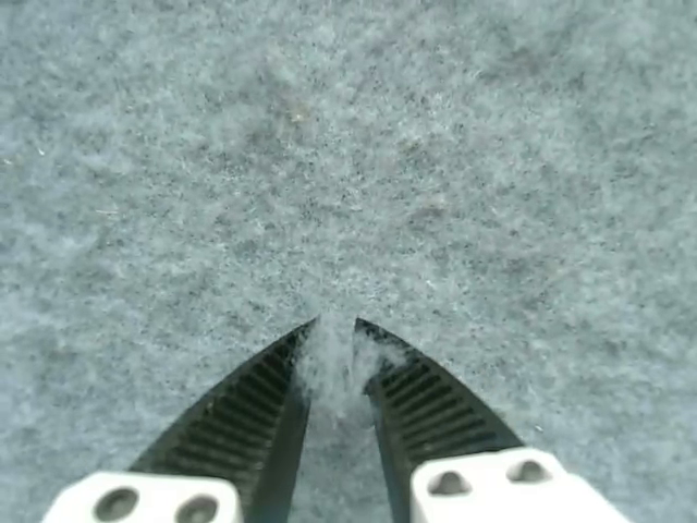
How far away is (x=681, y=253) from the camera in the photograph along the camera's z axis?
0.133m

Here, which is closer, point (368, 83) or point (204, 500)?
point (204, 500)

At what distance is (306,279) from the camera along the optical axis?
0.444 ft

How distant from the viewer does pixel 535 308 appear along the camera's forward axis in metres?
0.133

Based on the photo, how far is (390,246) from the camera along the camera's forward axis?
0.135 metres

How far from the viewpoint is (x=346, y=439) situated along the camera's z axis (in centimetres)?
13.2

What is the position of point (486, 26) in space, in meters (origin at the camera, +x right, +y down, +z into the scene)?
(0.039, -0.066, 0.139)

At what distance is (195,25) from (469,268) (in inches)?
4.08

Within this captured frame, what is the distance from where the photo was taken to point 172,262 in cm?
13.7

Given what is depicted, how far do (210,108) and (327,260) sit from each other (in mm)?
54

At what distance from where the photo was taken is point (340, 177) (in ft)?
0.449

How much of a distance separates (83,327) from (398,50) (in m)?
0.117

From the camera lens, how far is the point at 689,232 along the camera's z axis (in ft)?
0.437

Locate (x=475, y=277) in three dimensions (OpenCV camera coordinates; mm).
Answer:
(35, 4, 134)

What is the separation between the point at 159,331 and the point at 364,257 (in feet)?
0.197

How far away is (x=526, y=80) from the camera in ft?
0.450

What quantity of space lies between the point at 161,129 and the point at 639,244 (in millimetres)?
135

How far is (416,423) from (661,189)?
0.314 ft

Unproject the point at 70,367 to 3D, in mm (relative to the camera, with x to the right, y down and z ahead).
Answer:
(-77, 29, 136)

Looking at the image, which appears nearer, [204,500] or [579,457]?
[204,500]

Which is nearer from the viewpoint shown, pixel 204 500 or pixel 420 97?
pixel 204 500
